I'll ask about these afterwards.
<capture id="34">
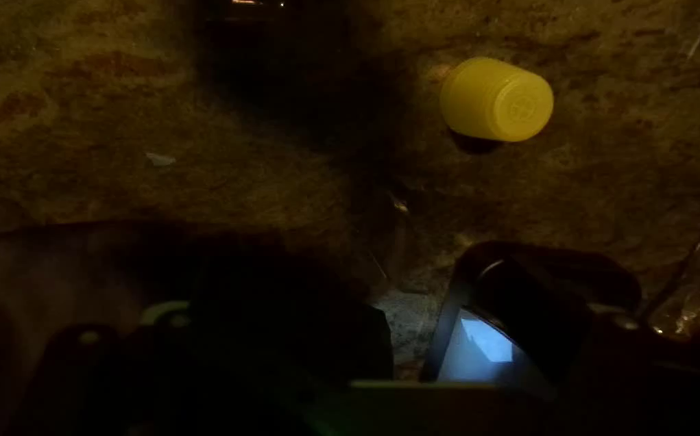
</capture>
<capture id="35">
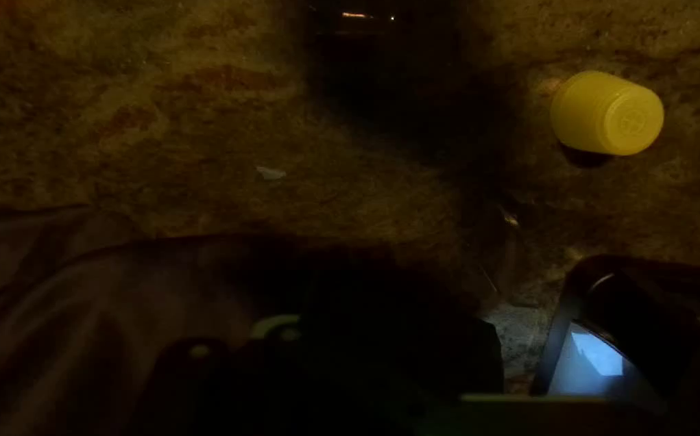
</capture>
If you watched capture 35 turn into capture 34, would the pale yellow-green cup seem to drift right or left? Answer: left
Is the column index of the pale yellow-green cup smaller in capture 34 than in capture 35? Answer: yes
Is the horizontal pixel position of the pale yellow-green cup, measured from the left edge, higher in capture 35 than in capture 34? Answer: yes
